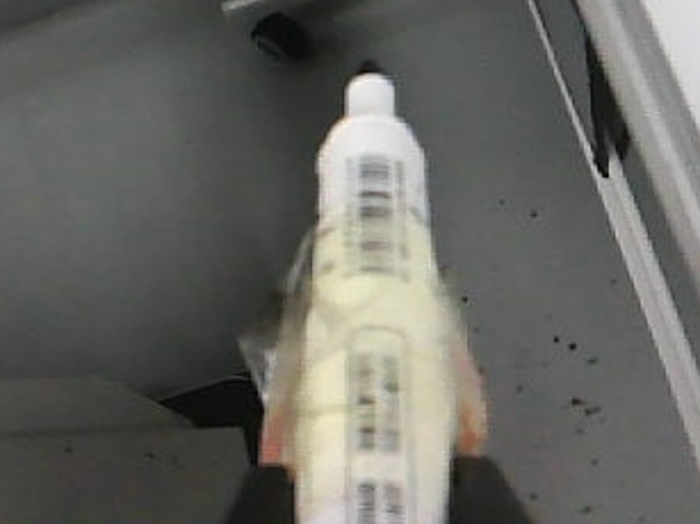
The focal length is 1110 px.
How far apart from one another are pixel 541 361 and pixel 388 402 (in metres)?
1.025

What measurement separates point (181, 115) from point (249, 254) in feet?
0.684

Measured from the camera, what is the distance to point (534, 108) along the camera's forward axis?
1.195 metres

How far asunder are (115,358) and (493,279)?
44.3 centimetres

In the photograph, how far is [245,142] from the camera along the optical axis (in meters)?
1.306

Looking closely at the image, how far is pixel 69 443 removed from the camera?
2.484ft

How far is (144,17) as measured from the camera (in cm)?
141.2

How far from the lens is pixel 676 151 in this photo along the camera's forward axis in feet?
0.959

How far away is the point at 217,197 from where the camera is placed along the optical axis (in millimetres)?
1298

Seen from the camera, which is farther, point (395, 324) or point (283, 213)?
point (283, 213)

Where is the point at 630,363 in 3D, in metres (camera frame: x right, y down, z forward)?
(0.276, 0.100, 1.093)

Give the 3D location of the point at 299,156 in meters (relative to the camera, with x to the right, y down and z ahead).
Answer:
(-0.057, -0.120, 1.261)

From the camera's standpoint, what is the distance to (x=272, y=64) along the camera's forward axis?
130.4 centimetres

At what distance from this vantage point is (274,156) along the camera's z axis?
1272 mm

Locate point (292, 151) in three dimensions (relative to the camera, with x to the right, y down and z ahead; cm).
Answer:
(-6.5, -12.6, 126.4)

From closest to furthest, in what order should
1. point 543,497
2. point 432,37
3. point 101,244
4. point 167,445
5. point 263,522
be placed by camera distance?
point 263,522
point 167,445
point 543,497
point 432,37
point 101,244

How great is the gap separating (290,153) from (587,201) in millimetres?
339

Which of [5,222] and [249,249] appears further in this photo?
[5,222]

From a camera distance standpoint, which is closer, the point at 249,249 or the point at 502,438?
the point at 502,438

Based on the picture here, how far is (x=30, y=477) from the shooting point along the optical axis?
28.02 inches

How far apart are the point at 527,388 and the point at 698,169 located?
0.838m

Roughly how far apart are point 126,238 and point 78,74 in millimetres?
243

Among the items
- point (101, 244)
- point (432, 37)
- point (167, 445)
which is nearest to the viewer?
point (167, 445)
